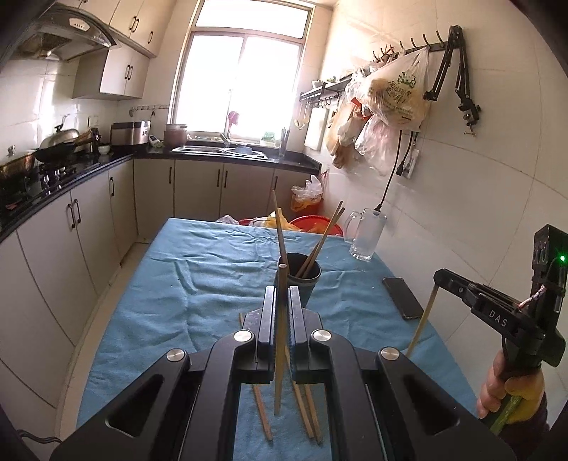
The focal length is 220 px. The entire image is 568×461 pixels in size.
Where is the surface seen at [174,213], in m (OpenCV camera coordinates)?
(-0.850, -0.178, 1.565)

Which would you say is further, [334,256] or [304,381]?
[334,256]

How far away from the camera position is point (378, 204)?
2.936 ft

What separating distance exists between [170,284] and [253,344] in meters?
0.397

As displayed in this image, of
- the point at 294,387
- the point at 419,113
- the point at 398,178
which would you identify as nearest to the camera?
the point at 294,387

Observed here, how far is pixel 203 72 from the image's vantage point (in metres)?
1.566

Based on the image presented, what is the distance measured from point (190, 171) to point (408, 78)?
4.718 feet

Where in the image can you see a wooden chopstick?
[280, 355]

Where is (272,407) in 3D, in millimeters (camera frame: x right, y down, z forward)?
(-14, 237, 234)

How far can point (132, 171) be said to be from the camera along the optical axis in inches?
51.85

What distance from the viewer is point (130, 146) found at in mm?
1244

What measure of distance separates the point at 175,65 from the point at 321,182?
176.3 cm

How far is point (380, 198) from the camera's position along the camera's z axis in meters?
0.883

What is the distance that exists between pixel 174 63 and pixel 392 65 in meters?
1.918

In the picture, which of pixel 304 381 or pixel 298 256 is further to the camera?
pixel 298 256

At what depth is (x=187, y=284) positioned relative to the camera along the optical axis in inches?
16.31

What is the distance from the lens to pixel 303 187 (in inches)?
64.05

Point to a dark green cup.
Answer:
(302, 280)

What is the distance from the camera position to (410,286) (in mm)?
669
